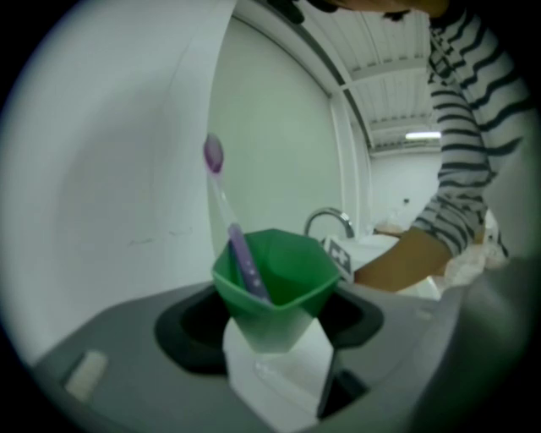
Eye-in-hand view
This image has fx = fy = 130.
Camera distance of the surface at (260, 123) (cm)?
Approximately 53.4 cm
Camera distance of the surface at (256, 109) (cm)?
Approximately 51.2 cm
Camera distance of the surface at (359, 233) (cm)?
Approximately 159.0 cm
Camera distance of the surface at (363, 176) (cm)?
Approximately 198.8 cm
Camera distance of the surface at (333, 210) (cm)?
Approximately 31.9 cm
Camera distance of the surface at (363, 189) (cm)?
Approximately 200.2 cm
